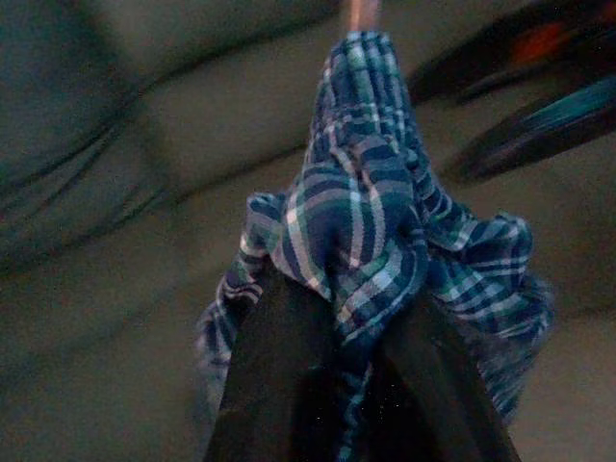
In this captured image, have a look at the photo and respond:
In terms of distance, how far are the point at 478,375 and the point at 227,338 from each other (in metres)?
0.07

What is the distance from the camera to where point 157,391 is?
0.46m

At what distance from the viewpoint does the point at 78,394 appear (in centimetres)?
47.6

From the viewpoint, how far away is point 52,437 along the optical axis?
0.45 m

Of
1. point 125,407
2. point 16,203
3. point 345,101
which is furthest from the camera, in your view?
point 16,203

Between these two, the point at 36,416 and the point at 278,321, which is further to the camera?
the point at 36,416

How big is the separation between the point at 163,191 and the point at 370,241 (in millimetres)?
827

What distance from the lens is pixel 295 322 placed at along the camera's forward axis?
6.2 centimetres

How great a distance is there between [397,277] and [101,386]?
1.739 ft

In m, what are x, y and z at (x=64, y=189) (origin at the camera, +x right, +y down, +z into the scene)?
(-0.476, -0.079, 0.747)

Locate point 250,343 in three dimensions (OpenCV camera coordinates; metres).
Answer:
(-0.010, 0.019, 0.065)

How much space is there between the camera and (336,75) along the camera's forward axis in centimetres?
10.0

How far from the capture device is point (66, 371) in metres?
0.51

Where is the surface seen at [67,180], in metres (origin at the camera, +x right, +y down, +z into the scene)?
(-0.472, -0.096, 0.749)

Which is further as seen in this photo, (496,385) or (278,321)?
(496,385)

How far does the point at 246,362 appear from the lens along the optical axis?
62 mm

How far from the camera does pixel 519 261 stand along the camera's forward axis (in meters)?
0.11

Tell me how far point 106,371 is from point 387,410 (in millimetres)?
533

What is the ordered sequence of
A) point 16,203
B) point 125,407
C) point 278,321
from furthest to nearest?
point 16,203, point 125,407, point 278,321

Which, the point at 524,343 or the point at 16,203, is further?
the point at 16,203

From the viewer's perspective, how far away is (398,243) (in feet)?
0.23

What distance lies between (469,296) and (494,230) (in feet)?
0.08

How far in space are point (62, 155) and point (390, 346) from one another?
0.85 metres
